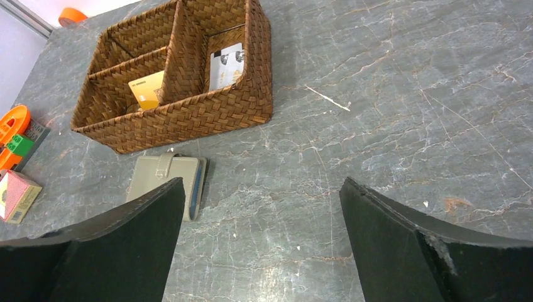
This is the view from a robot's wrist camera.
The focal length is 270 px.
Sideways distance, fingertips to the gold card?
17.5 cm left, more or less.
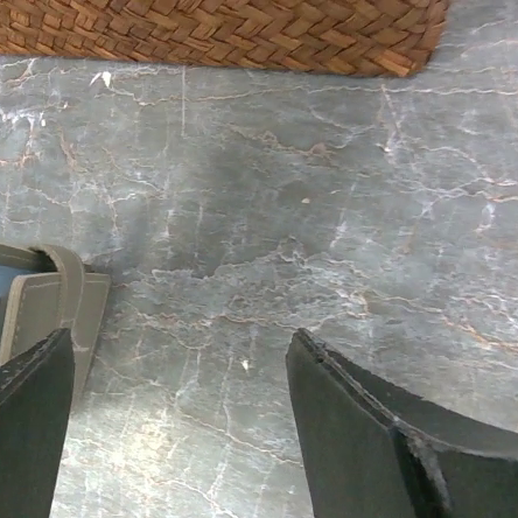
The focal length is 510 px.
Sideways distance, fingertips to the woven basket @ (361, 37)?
6.6 cm right, more or less.
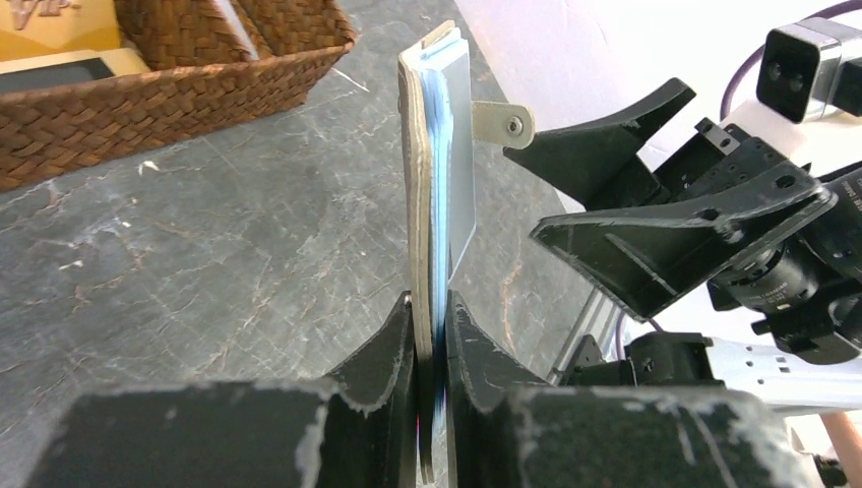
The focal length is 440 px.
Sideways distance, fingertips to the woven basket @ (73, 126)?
15.9 cm left, more or less.
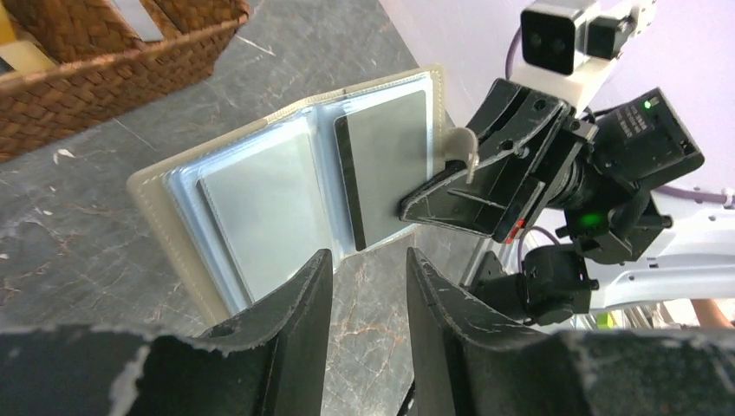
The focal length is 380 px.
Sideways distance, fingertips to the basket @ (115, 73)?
14.5 cm left, more or less.
